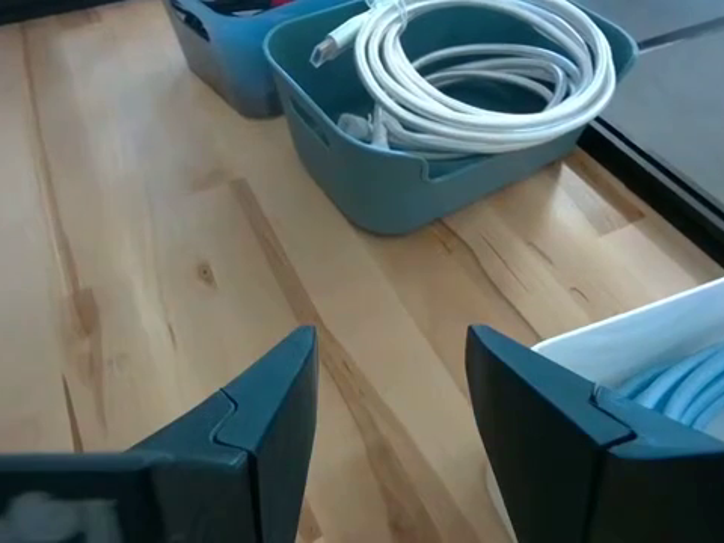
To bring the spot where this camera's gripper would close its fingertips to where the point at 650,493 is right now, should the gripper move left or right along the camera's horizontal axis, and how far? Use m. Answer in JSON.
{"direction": "right", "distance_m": 0.022}

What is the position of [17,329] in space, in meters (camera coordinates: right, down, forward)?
(-0.185, 0.031, 0.259)

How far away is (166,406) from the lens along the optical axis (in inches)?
9.25

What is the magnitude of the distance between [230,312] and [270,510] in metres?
0.211

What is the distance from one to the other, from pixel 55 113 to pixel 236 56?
16.6cm

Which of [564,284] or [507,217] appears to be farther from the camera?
[507,217]

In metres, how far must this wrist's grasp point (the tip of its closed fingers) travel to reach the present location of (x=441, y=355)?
0.151

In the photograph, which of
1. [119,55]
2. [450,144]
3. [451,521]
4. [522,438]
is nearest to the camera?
[522,438]

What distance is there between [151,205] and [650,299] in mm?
307

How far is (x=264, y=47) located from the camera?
0.281m

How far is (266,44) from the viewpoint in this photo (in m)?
0.283

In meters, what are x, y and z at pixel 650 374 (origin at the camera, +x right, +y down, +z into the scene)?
(0.126, 0.045, 0.215)

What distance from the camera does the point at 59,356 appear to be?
249 mm

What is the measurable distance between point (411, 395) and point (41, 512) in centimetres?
21.7

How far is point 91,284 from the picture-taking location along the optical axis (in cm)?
27.7

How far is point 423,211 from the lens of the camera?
282 millimetres

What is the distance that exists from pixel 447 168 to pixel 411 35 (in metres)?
0.108

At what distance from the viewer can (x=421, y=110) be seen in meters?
0.246

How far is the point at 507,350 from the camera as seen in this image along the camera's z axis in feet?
0.296

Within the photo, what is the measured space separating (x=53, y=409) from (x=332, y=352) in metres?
0.138

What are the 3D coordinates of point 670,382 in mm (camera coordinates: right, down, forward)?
(132, 48, 210)

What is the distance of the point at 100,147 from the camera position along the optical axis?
0.350 meters

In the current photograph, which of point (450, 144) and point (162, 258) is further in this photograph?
point (162, 258)

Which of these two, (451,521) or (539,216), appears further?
(539,216)

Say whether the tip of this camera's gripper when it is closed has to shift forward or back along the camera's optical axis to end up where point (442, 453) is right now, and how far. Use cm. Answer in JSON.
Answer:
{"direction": "forward", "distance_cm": 11.5}

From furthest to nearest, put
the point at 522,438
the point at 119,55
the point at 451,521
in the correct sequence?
1. the point at 119,55
2. the point at 451,521
3. the point at 522,438

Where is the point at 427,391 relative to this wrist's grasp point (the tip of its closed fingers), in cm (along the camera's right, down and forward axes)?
(2.3, 4.1, 13.3)
